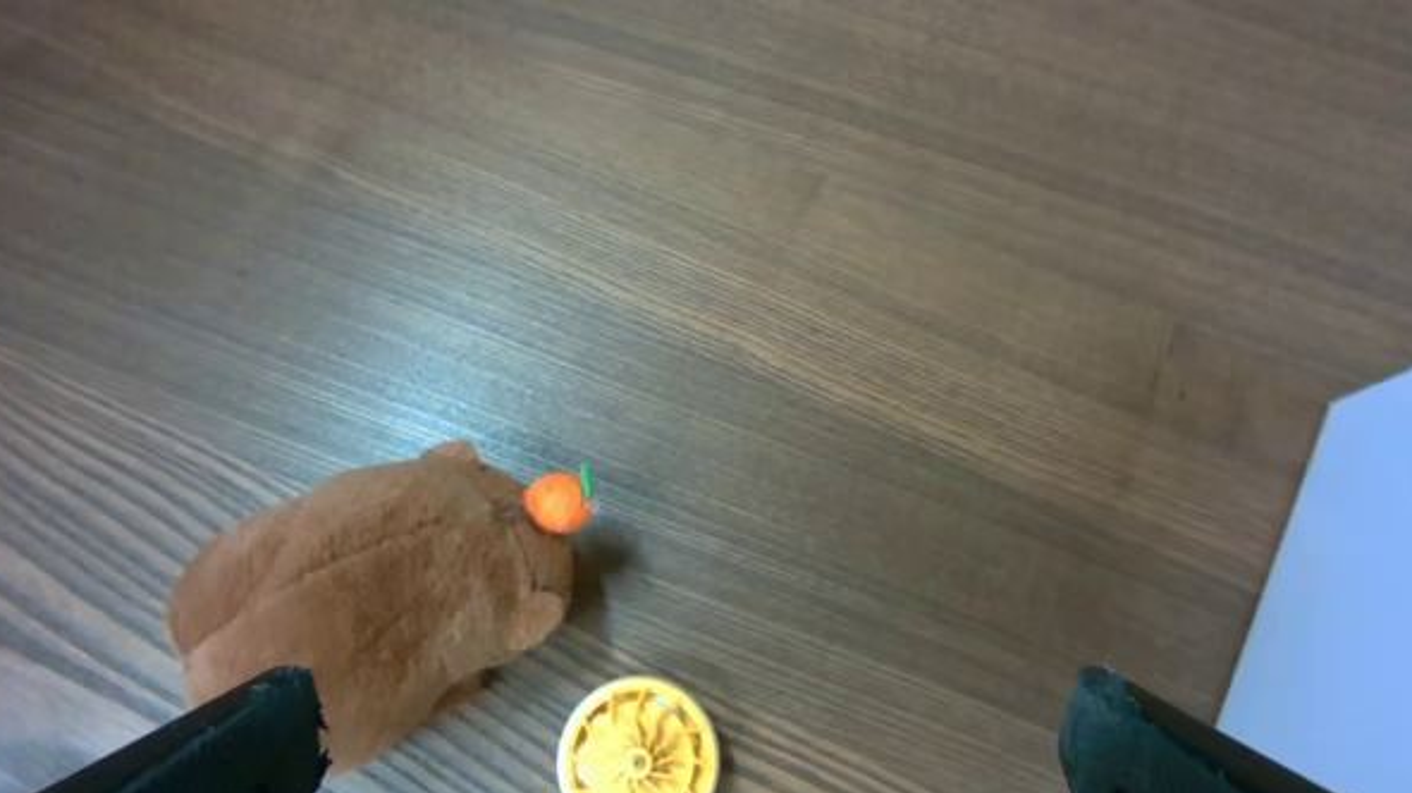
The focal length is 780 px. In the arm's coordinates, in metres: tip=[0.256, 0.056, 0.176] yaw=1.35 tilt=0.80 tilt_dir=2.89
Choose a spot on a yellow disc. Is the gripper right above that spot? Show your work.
Yellow disc: pixel (639, 739)
Where the gripper would land: (678, 708)
Error right in the image ≈ -0.012 m
Error up in the image ≈ -0.010 m
Image right, in the arm's axes = (cos(yaw), sin(yaw)) = (cos(1.35), sin(1.35)) = (0.219, 0.976)
Image up, in the arm's axes = (-sin(yaw), cos(yaw)) = (-0.976, 0.219)
Move = error right * image right + error up * image up = -0.012 * (0.219, 0.976) + (-0.010) * (-0.976, 0.219) = (0.007, -0.014) m
Target = tip + move = (0.256, 0.056) + (0.007, -0.014) = (0.263, 0.042) m
Length of the move = sqrt(0.007^2 + (-0.014)^2) = 0.016 m
Lined up (within 0.02 m)? 0.016 < 0.02, so yes
